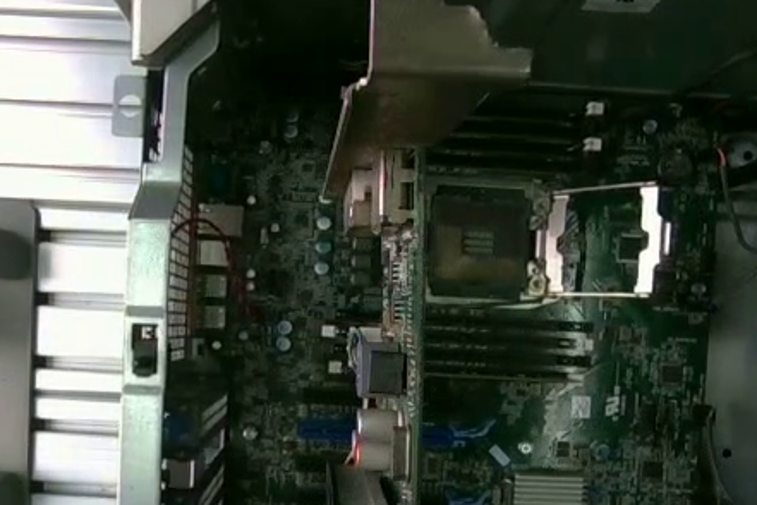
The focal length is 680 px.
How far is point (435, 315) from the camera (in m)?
0.402
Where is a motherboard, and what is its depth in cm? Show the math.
Pixel: (553, 401)
Edges: (206, 336), (707, 359)
Apparent size = √((707 − 206)² + (359 − 336)²) = 502 px
Physical size ≈ 30.0 cm
Distance from the camera = focal length × physical size / apparent size = 680 × 30.0 / 502 = 40.6 cm
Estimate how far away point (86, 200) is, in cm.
42.1
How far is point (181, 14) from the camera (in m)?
0.254
